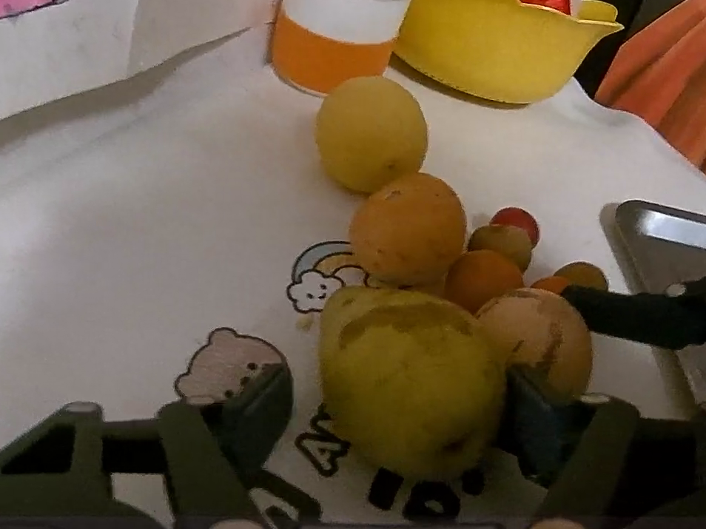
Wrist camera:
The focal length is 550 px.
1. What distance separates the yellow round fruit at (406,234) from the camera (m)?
The picture puts the yellow round fruit at (406,234) at a depth of 0.206 m.
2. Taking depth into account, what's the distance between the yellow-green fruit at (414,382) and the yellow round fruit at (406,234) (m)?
A string stretched from the yellow-green fruit at (414,382) to the yellow round fruit at (406,234) would measure 0.082 m.
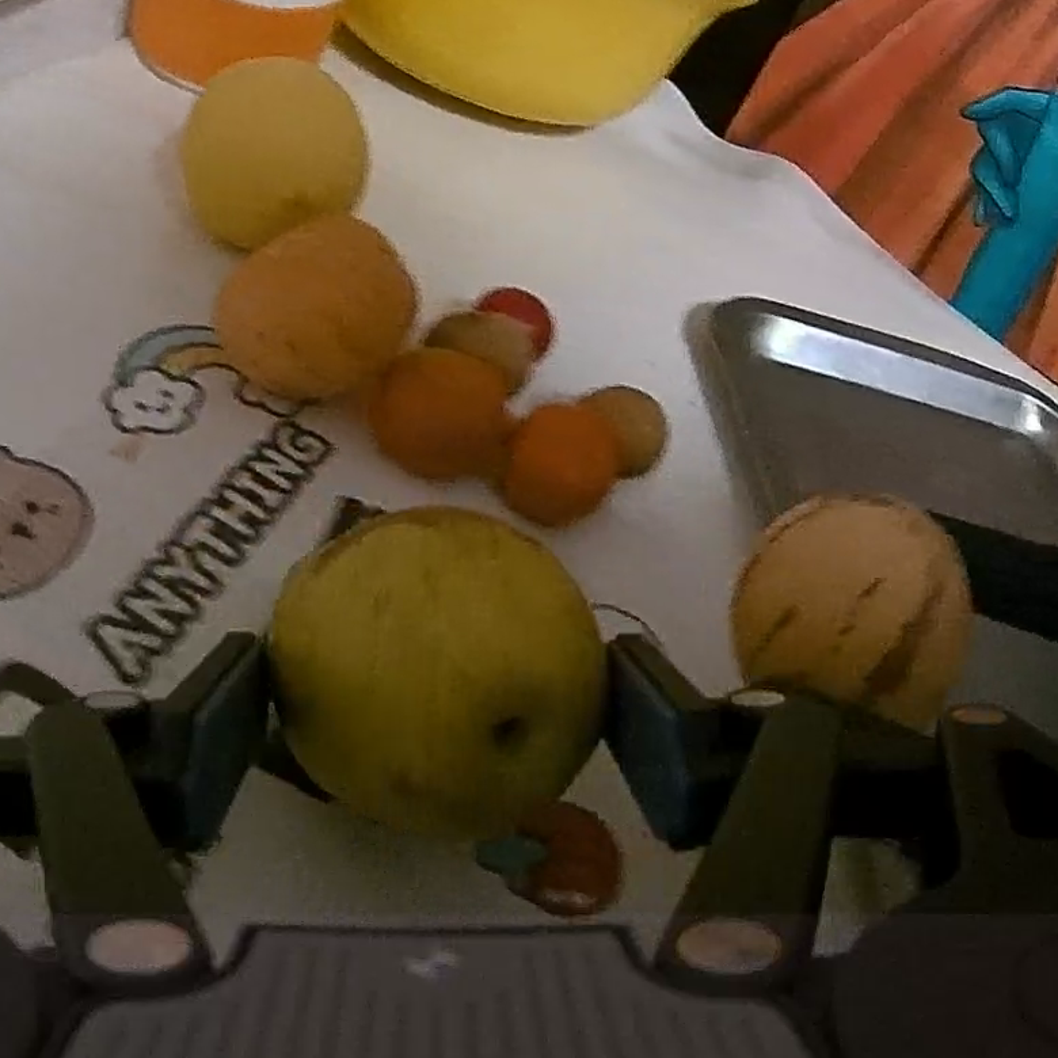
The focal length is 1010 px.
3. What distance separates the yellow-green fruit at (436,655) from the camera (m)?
The picture puts the yellow-green fruit at (436,655) at a depth of 0.129 m.
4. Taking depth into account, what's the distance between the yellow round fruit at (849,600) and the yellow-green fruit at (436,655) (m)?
A string stretched from the yellow round fruit at (849,600) to the yellow-green fruit at (436,655) would measure 0.084 m.
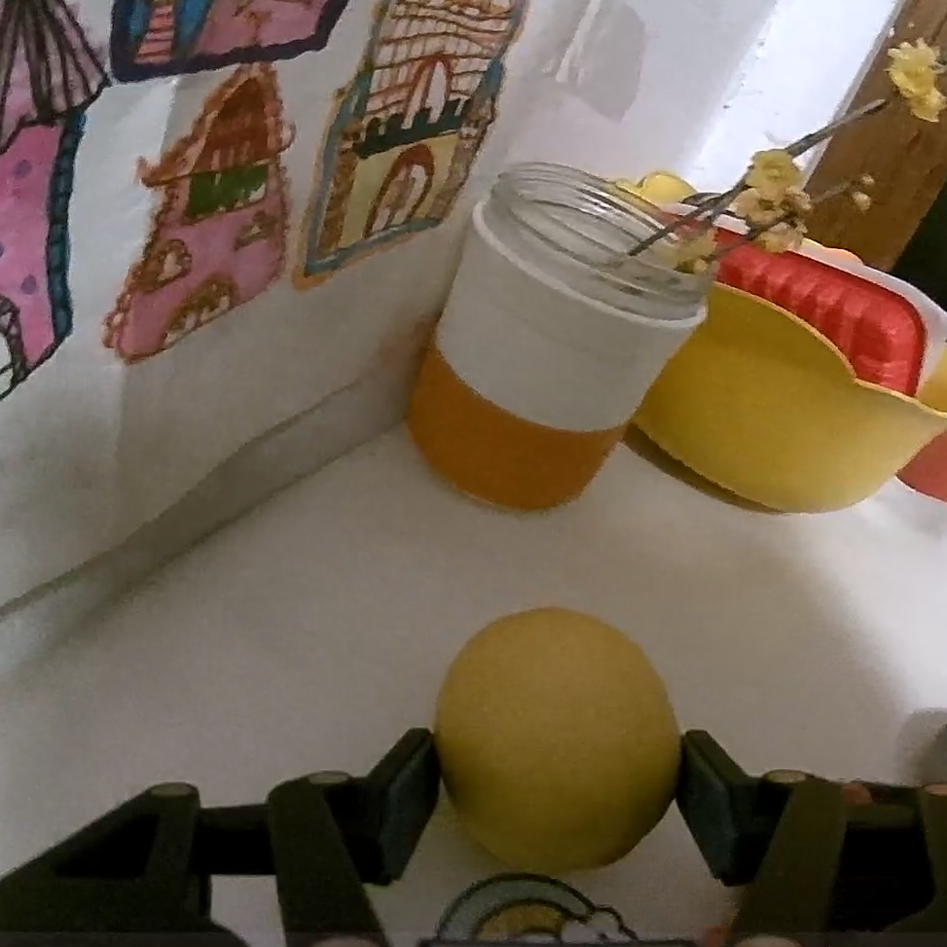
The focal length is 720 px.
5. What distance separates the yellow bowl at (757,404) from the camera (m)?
The picture puts the yellow bowl at (757,404) at a depth of 0.267 m.
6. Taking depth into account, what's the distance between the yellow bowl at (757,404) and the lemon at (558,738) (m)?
A string stretched from the yellow bowl at (757,404) to the lemon at (558,738) would measure 0.185 m.
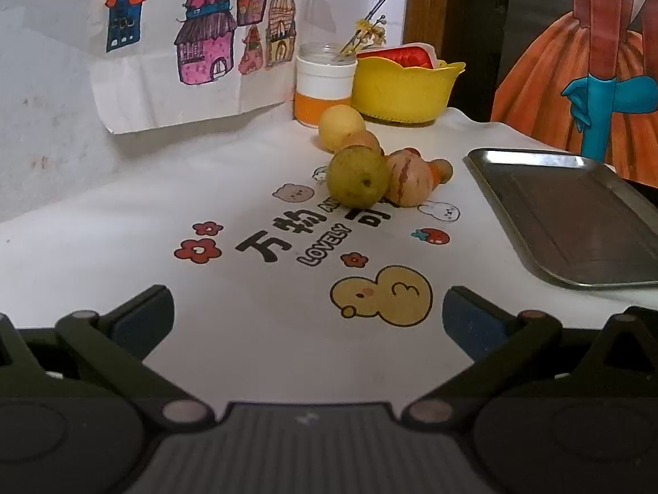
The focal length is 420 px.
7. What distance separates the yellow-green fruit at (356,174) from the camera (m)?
The picture puts the yellow-green fruit at (356,174) at a depth of 0.326 m.
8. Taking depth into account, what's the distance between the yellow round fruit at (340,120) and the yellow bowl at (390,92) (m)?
A string stretched from the yellow round fruit at (340,120) to the yellow bowl at (390,92) would measure 0.156 m.
